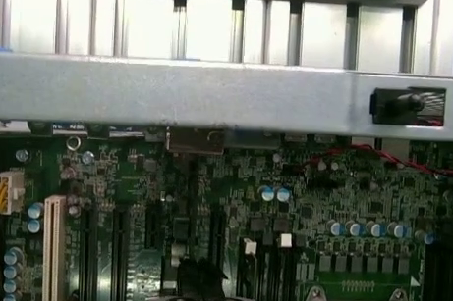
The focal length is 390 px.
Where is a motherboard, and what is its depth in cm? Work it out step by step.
Location: (312, 221)
Edge pixels: (5, 229), (439, 241)
Apparent size = √((439 − 5)² + (241 − 229)²) = 434 px
Actual size ≈ 28.0 cm
Depth = focal length × actual size / apparent size = 390 × 28.0 / 434 = 25.2 cm
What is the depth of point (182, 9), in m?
0.266
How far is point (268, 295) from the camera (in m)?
0.249
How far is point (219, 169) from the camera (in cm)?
24.8
